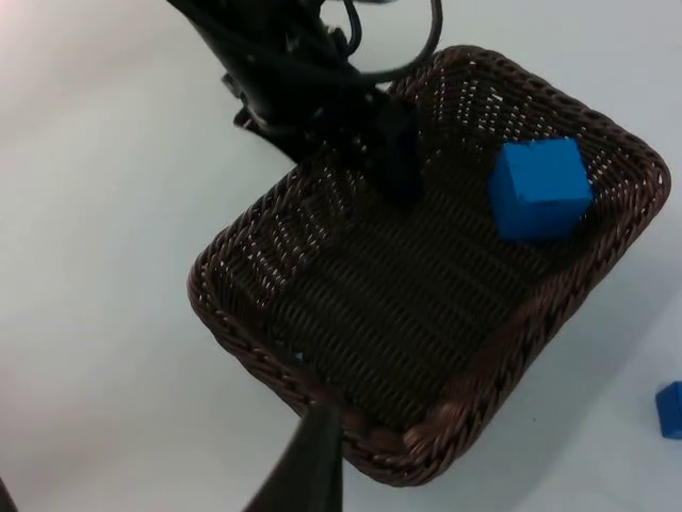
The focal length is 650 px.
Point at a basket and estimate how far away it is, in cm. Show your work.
Position in the image: (408, 320)
Edge pixels: (327, 153), (545, 344)
Apparent span = √((545 - 327)² + (344 - 153)²) = 290 px
Real span ≈ 18.3 cm
Distance from the camera = focal length · real span / apparent span = 650 · 18.3 / 290 = 41.0 cm
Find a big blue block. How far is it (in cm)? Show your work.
Position in the image: (538, 187)
Edge pixels: (489, 194), (590, 186)
Apparent span = √((590 - 489)² + (194 - 186)²) = 101 px
Real span ≈ 7.0 cm
Distance from the camera = focal length · real span / apparent span = 650 · 7.0 / 101 = 45.0 cm
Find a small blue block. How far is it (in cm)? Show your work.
Position in the image: (668, 399)
Edge pixels: (668, 386), (668, 437)
Apparent span = 437 - 386 = 51 px
Real span ≈ 3.2 cm
Distance from the camera = focal length · real span / apparent span = 650 · 3.2 / 51 = 40.8 cm
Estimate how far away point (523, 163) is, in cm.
43.5
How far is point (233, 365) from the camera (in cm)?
43.6
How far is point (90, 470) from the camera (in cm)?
40.2
